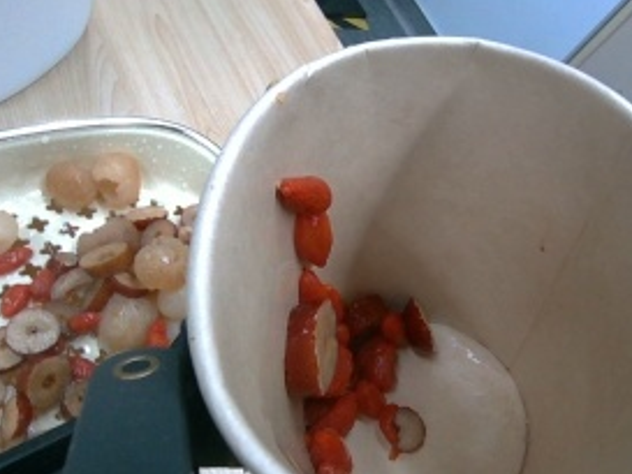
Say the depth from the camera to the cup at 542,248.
Roughly 11.1 cm
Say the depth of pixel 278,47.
Roughly 49.7 cm
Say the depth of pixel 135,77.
Roughly 41.2 cm
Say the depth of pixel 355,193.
Roughly 11.8 cm
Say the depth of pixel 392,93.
Roughly 9.5 cm
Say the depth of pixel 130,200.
Roughly 23.5 cm
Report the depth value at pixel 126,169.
Roughly 23.1 cm
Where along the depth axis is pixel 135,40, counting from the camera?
Roughly 43.1 cm
